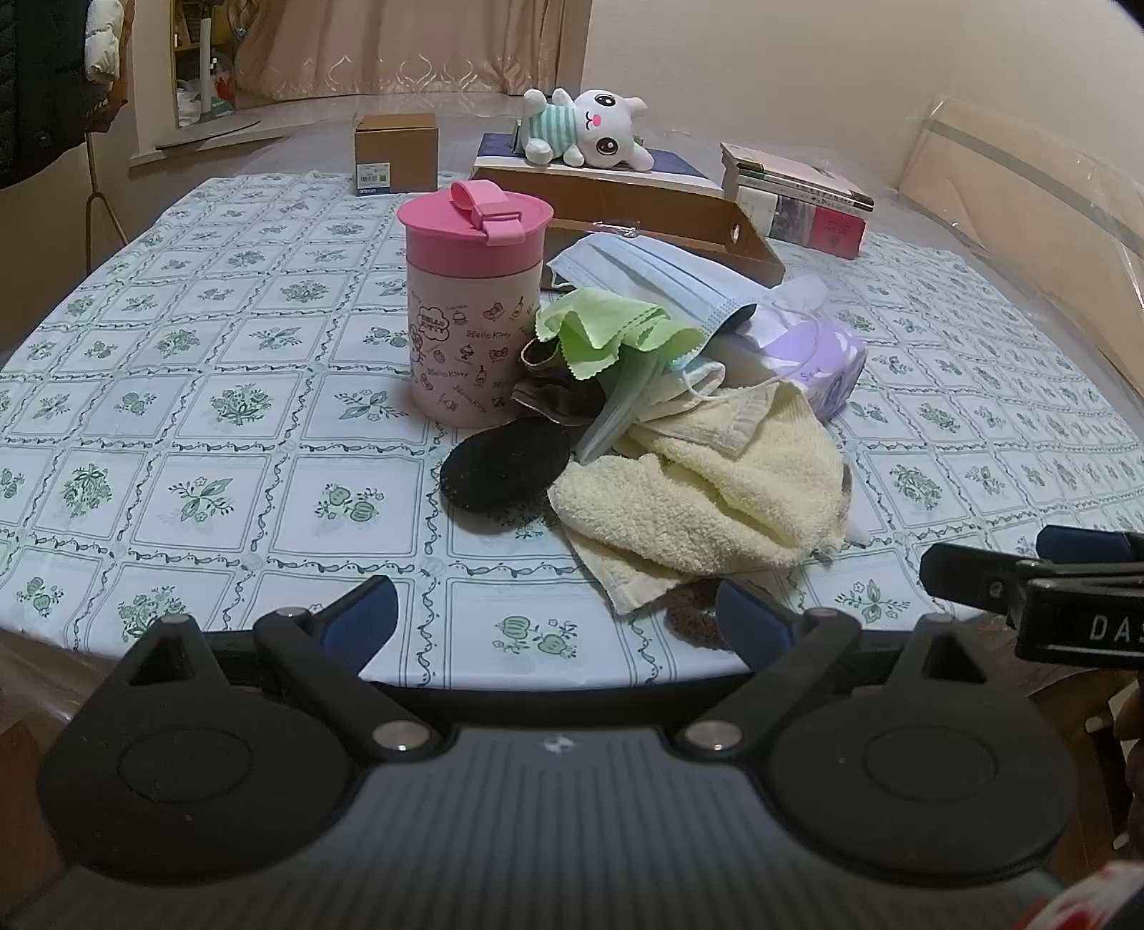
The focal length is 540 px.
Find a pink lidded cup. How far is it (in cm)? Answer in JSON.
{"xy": [469, 308], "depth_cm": 29.1}
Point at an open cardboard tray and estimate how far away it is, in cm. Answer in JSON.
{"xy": [687, 229], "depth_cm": 63.3}
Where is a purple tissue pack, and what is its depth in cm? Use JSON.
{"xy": [816, 358], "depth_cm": 32.7}
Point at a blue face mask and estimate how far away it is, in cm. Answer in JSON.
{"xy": [658, 276], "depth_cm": 33.0}
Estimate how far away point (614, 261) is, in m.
0.366
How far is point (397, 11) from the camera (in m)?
1.510
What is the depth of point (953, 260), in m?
0.918
